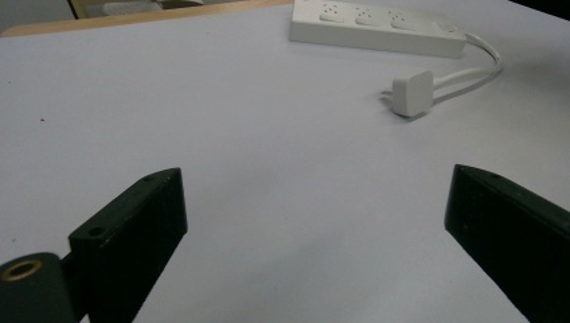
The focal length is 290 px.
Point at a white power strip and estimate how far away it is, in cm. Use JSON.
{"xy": [330, 23], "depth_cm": 34.7}
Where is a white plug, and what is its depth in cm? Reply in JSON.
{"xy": [412, 89], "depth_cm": 25.1}
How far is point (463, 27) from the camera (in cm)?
44.0
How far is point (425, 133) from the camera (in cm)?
25.2
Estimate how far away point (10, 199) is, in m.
0.179
